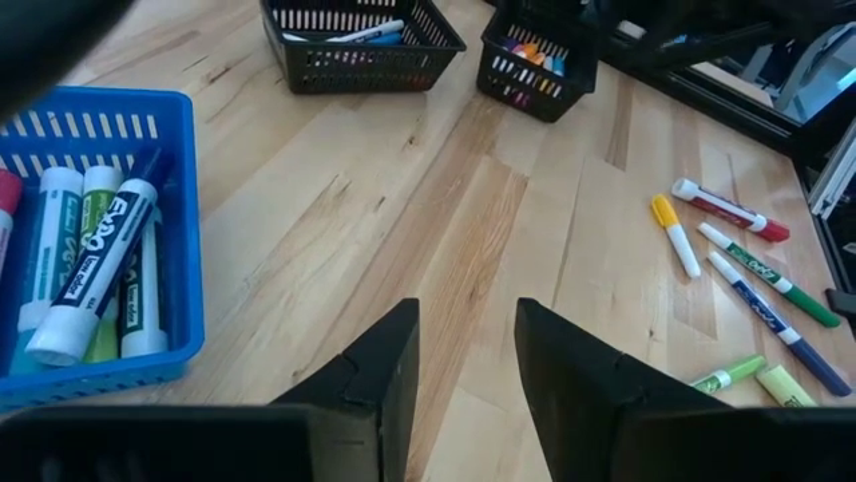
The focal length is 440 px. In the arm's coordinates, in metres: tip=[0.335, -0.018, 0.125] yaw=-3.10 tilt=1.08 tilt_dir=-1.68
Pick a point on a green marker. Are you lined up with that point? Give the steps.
Green marker: pixel (720, 379)
Spot straight below the gripper: (378, 462)
Offset right in the image ≈ 0.225 m
Offset up in the image ≈ 0.065 m
Image right, in the arm's axes = (cos(yaw), sin(yaw)) = (cos(-3.10), sin(-3.10)) = (-0.999, -0.042)
Image up, in the arm's axes = (-sin(yaw), cos(yaw)) = (0.042, -0.999)
Move = offset right × image right + offset up × image up = 0.225 × (-0.999, -0.042) + 0.065 × (0.042, -0.999) = (-0.222, -0.074) m
New position = tip + move = (0.335, -0.018) + (-0.222, -0.074) = (0.113, -0.092) m
Distance to move = √((-0.222)² + (-0.074)²) = 0.234 m
Lined up (within 0.02 m)? 0.234 ≥ 0.02, so no
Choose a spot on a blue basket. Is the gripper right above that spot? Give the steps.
Blue basket: pixel (87, 126)
Spot straight below the gripper: (378, 462)
Offset right in the image ≈ -0.175 m
Offset up in the image ≈ 0.137 m
Image right, in the arm's axes = (cos(yaw), sin(yaw)) = (cos(-3.10), sin(-3.10)) = (-0.999, -0.042)
Image up, in the arm's axes = (-sin(yaw), cos(yaw)) = (0.042, -0.999)
Move = offset right × image right + offset up × image up = -0.175 × (-0.999, -0.042) + 0.137 × (0.042, -0.999) = (0.181, -0.130) m
New position = tip + move = (0.335, -0.018) + (0.181, -0.130) = (0.516, -0.148) m
Distance to move = √(0.181² + (-0.130)²) = 0.223 m
Lined up (within 0.02 m)? 0.223 ≥ 0.02, so no
